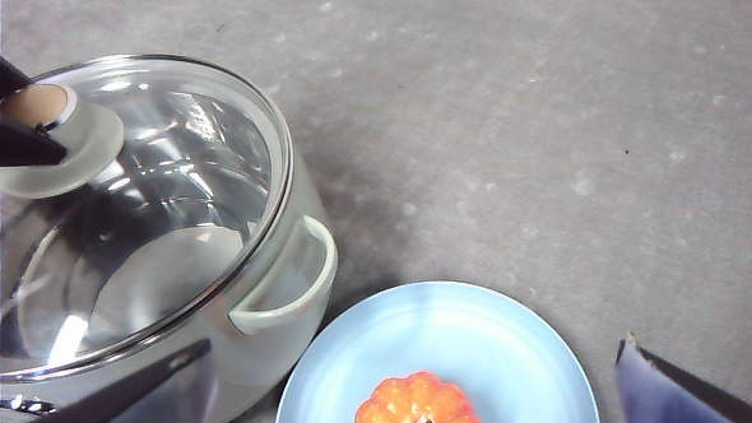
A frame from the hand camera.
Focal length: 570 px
If I'm looking through this camera, how far away is the blue plate seen at (465, 334) in cm? Answer: 40.0 centimetres.
Need the left-right offset of the blue plate seen at (465, 334) wrt the fingertips. Use cm. Answer: Right 3.4 centimetres.
